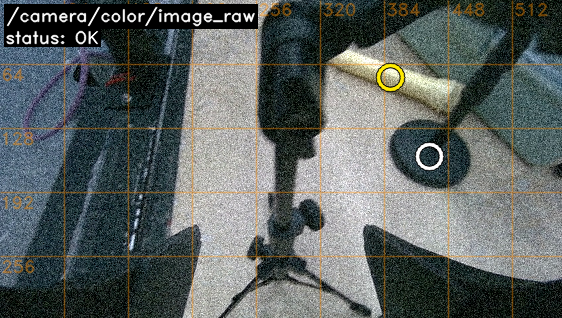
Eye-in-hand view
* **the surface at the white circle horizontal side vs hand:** right
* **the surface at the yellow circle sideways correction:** 17 centimetres to the right
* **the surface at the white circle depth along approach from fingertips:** 20 centimetres
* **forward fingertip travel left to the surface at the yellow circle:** 34 centimetres
